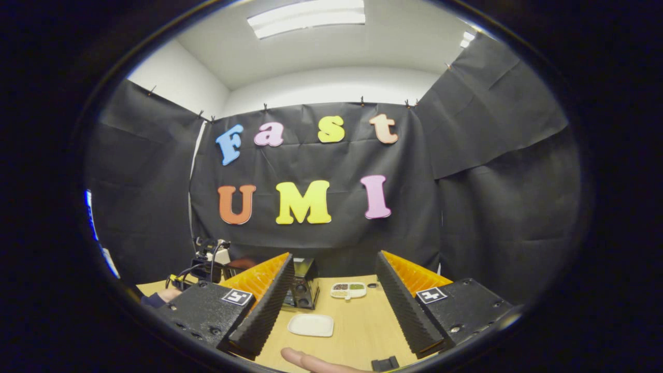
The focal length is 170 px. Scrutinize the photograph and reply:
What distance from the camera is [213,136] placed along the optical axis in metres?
1.095

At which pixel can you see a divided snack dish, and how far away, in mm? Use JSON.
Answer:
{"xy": [348, 290], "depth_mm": 629}

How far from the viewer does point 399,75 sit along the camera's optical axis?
152.9cm

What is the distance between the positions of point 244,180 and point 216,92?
1.720m

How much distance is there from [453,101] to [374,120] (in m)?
0.647

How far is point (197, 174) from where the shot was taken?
1.011 meters

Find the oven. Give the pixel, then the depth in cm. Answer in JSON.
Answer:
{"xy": [303, 290], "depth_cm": 45.5}

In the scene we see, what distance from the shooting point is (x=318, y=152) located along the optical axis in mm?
1092

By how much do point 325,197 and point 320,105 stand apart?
0.825 m

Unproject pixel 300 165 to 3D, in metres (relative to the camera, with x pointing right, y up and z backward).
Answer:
(-0.209, 0.183, -1.077)

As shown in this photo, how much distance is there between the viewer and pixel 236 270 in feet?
1.611

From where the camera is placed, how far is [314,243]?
94.6 centimetres

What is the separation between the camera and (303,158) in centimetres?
108.5

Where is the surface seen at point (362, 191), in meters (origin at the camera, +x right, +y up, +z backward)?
(0.191, -0.011, -1.018)

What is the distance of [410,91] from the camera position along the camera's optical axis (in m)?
1.412

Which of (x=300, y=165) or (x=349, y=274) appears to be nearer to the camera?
(x=349, y=274)

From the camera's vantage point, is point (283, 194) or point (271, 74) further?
point (271, 74)

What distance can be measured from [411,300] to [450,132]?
1.110m

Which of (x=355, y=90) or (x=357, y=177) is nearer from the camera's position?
(x=357, y=177)
